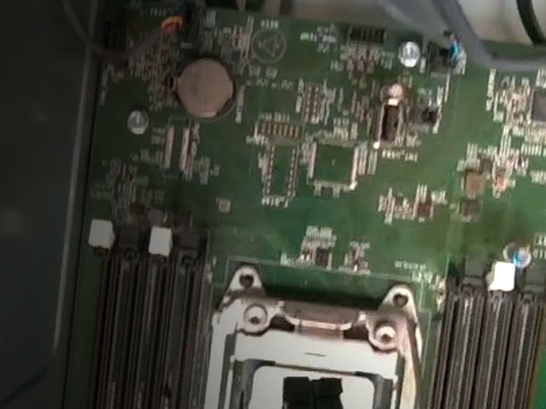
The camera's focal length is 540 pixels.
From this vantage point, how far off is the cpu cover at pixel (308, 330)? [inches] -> 7.5 inches
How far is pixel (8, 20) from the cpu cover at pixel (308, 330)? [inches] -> 5.2 inches
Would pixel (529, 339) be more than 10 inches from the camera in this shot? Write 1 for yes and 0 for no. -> 0
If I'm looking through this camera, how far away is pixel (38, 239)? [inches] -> 6.8 inches
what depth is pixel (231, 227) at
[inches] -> 7.7 inches
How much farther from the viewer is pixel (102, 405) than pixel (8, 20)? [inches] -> 2.3 inches
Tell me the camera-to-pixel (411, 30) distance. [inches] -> 7.5 inches
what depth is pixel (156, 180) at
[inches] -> 7.7 inches
